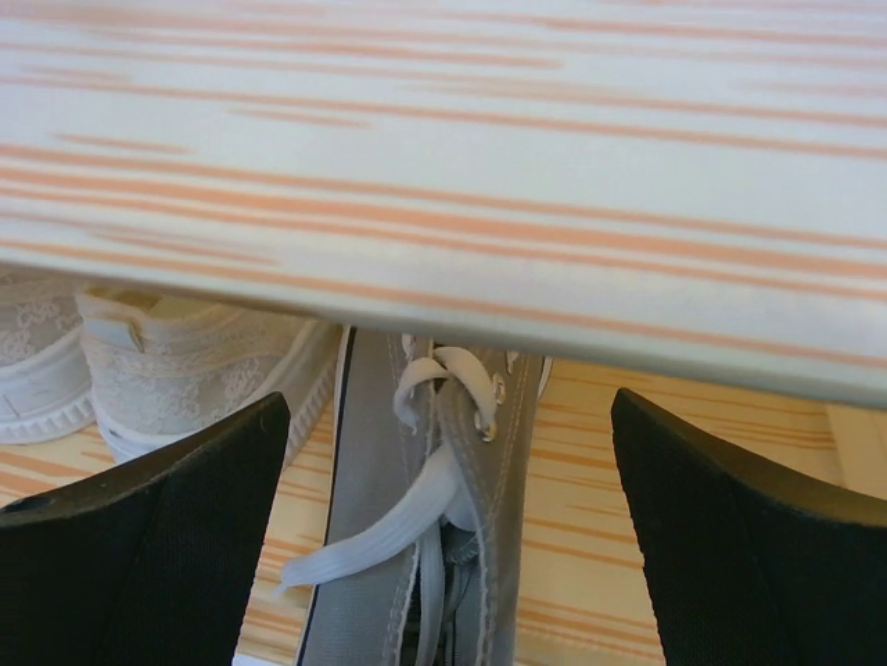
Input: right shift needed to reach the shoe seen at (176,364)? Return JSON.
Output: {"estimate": false}
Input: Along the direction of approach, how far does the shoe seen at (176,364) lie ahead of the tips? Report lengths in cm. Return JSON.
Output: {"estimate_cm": 2.5}
